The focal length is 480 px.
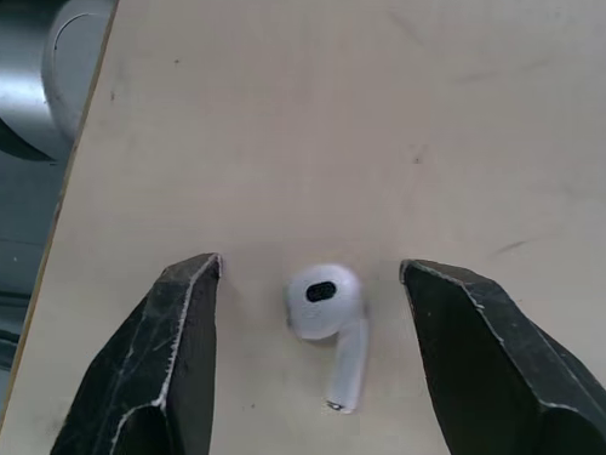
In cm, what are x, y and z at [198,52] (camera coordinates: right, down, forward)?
(-2.4, -4.0, 10.8)

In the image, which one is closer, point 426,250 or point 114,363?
point 114,363

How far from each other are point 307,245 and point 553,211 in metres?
0.054

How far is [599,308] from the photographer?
0.101 meters

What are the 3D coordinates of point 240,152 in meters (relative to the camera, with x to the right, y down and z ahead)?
(-0.014, -0.017, 0.106)

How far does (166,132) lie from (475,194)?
2.76 inches

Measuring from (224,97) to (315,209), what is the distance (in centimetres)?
3.3

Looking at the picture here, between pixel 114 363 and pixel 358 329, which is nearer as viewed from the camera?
pixel 114 363

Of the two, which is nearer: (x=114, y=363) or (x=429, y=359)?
(x=114, y=363)

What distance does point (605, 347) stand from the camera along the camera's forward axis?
3.92 inches

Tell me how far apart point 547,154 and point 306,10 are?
0.064 metres

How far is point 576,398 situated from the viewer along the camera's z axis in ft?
0.204

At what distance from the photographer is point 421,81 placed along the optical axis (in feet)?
0.354

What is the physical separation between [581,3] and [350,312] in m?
0.089

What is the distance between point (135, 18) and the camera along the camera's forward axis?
0.353 ft

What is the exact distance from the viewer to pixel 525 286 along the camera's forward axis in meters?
0.101

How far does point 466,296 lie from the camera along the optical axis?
85 millimetres

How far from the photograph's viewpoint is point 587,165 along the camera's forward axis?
0.107 metres

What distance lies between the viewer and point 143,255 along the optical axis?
0.102 m

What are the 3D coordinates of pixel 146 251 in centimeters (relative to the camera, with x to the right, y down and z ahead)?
(-3.4, 0.5, 10.2)

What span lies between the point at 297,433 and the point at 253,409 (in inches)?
0.41
